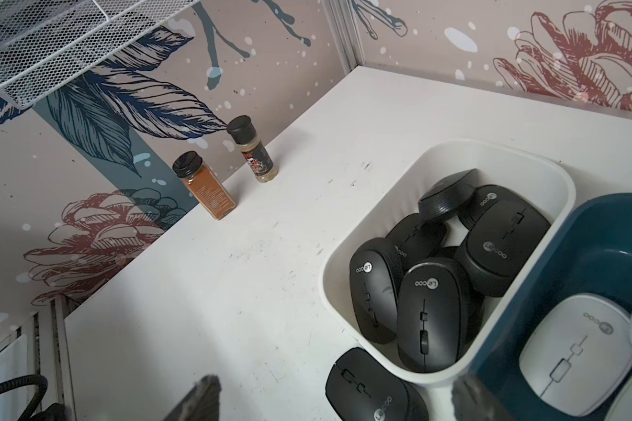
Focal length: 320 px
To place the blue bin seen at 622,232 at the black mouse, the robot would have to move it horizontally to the left in the image.
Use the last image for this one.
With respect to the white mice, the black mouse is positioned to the left in the frame.
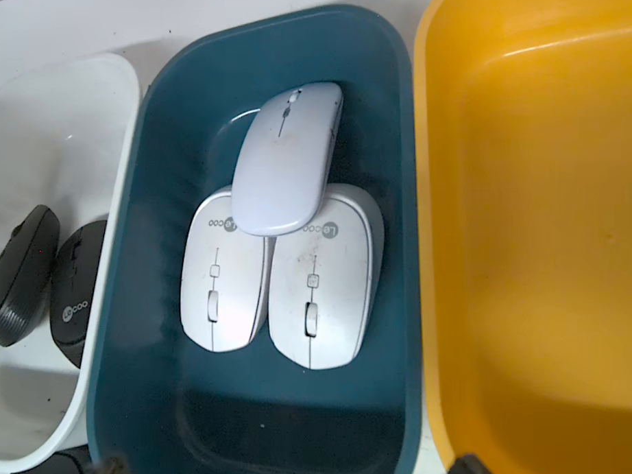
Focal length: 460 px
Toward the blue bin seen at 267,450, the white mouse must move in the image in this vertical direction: down.
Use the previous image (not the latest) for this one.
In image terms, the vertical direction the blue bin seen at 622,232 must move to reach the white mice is down.
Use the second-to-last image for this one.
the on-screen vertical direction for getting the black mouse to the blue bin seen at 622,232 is up
